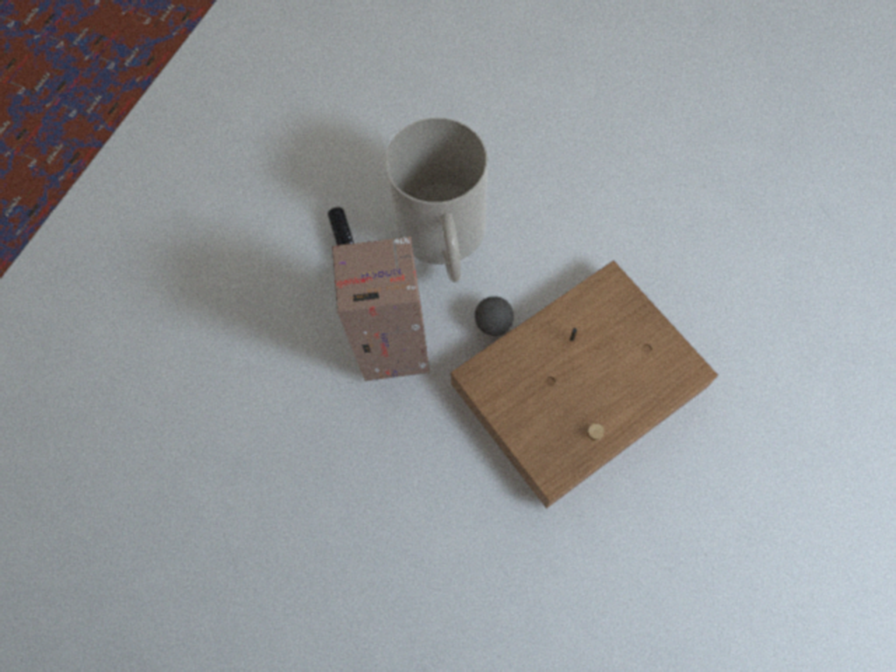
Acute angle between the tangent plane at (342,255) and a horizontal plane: 0°
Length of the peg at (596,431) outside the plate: 0.8cm
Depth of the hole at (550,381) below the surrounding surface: 0.4cm
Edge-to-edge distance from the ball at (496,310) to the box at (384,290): 4.2cm
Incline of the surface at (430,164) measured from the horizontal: 90°
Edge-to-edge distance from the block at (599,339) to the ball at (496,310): 0.6cm
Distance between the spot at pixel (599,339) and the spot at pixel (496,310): 8.6cm
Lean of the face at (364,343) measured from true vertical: 0°
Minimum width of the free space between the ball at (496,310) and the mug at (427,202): 2.5cm
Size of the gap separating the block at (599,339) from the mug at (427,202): 5.8cm
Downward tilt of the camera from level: 68°
